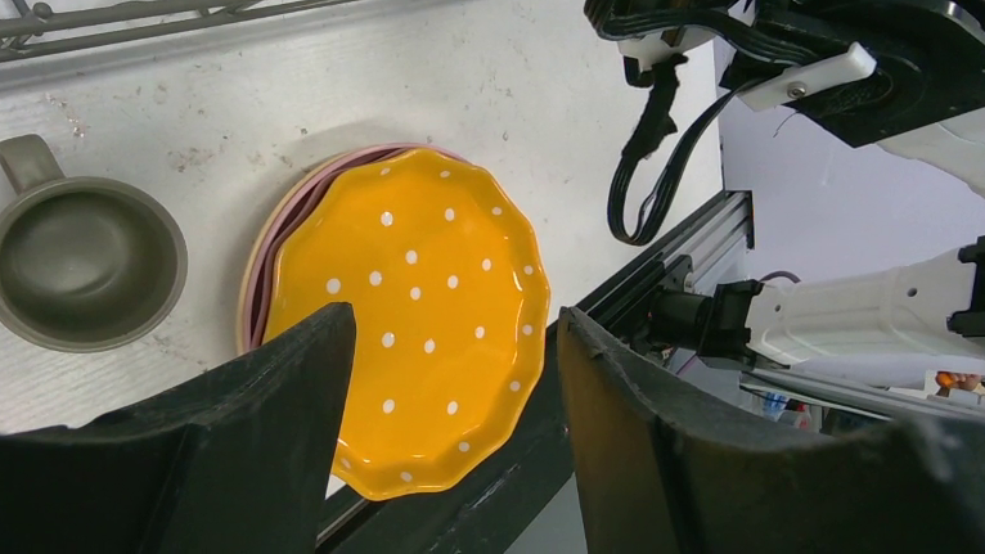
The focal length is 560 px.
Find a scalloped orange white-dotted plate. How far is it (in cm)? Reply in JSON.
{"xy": [414, 244], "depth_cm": 32.7}
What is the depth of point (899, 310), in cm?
35.8
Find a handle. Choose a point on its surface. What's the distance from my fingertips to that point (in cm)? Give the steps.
Where the fingertips would meet: pixel (454, 315), depth ≈ 14.9 cm
Handle: pixel (28, 162), depth ≈ 19.7 cm
Forward = object depth - fingertip depth = 19.7 - 14.9 = 4.8 cm
Right of the fingertips ≈ -15.5 cm
Down from the fingertips ≈ -4.9 cm
Straight-line distance = √(forward² + right² + down²) = √(4.8² + (-15.5)² + (-4.9)²) = 16.9 cm
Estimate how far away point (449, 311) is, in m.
0.344
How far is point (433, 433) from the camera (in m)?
0.337
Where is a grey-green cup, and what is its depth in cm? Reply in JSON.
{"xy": [85, 242], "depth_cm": 24.1}
